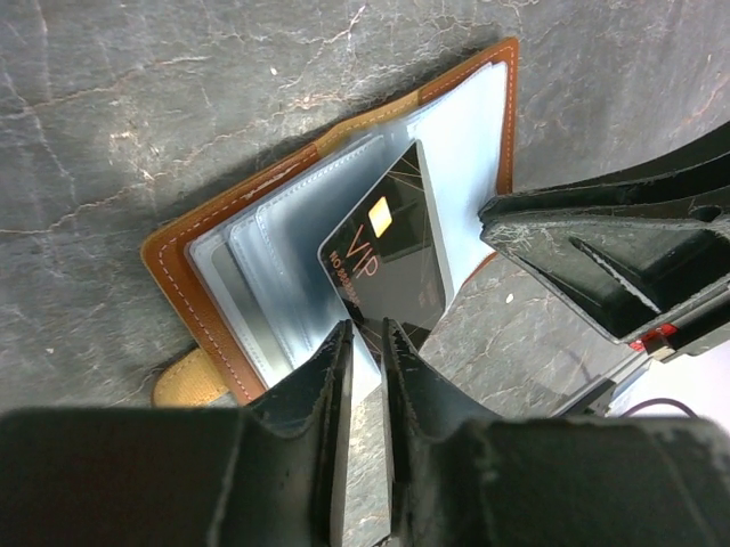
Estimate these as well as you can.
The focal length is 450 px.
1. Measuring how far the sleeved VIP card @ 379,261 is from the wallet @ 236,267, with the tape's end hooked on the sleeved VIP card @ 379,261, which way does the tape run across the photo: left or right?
Left.
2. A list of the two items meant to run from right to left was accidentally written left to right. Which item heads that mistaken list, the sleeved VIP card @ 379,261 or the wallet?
The wallet.
